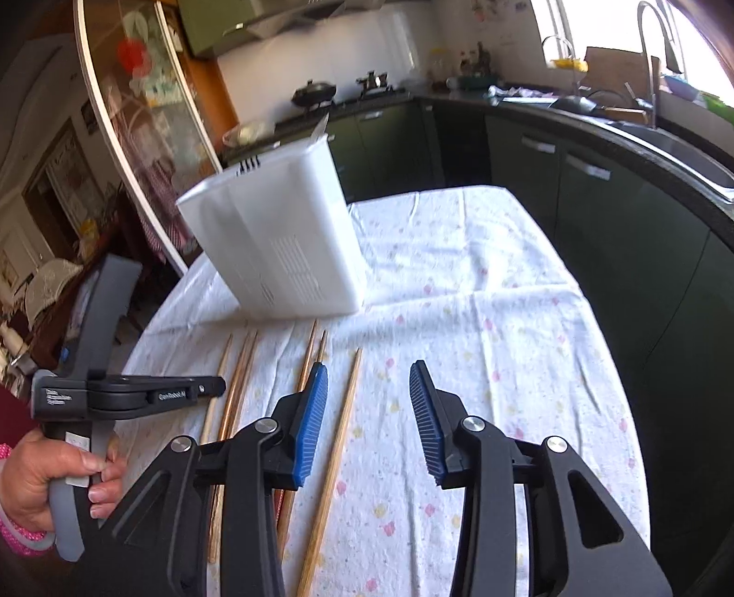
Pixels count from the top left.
The spot at (x=301, y=384) — depth? Round it. Tell me briefly.
The range from the camera to the spot at (x=301, y=384) is 22 cm.
The spot at (x=159, y=386) — depth? Round it. Tell me briefly.
The range from the camera to the spot at (x=159, y=386) is 13 cm.
The spot at (x=240, y=152) — depth? Round it. Tell me briefly.
The range from the camera to the spot at (x=240, y=152) is 154 cm.
The spot at (x=468, y=154) — depth? Round it. Tell me briefly.
The range from the camera to the spot at (x=468, y=154) is 105 cm.
